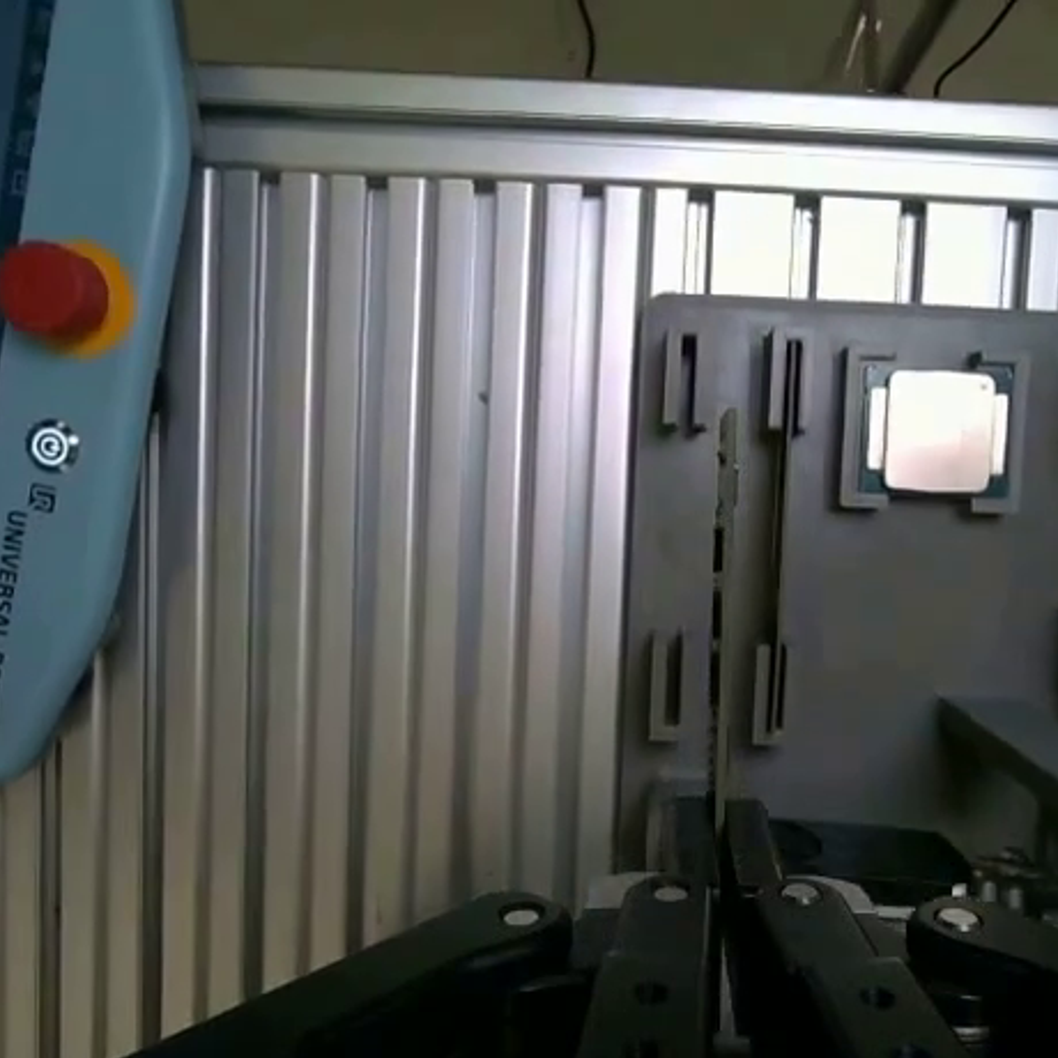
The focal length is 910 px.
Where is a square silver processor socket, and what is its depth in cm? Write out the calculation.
Position in the image: (939, 424)
Edges: (868, 432), (1006, 432)
Span in pixels = 1006 - 868 = 138 px
Actual span ≈ 4.9 cm
Depth = focal length * actual span / span in pixels = 910 * 4.9 / 138 = 32.3 cm
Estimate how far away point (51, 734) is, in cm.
32.0
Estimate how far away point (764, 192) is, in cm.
33.7
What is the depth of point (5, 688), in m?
0.307
